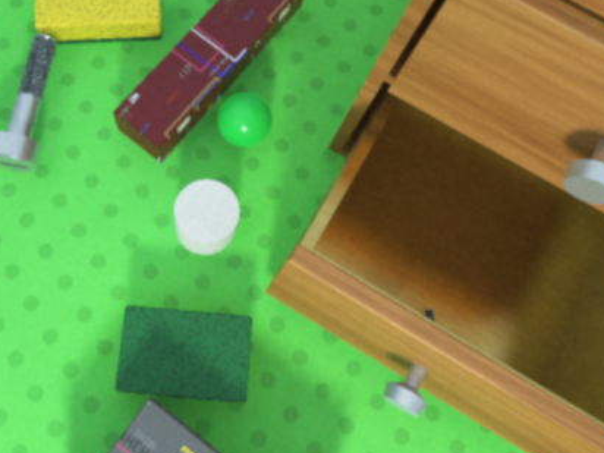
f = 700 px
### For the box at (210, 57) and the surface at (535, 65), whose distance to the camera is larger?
the box at (210, 57)

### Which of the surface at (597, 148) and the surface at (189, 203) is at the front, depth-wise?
the surface at (597, 148)

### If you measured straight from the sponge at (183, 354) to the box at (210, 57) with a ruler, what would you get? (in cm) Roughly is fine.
22 cm

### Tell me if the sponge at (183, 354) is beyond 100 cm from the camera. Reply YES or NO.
NO

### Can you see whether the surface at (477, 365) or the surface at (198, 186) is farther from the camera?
the surface at (198, 186)

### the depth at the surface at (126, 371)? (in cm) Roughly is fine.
47 cm

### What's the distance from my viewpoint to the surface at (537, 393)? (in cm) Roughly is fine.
41 cm

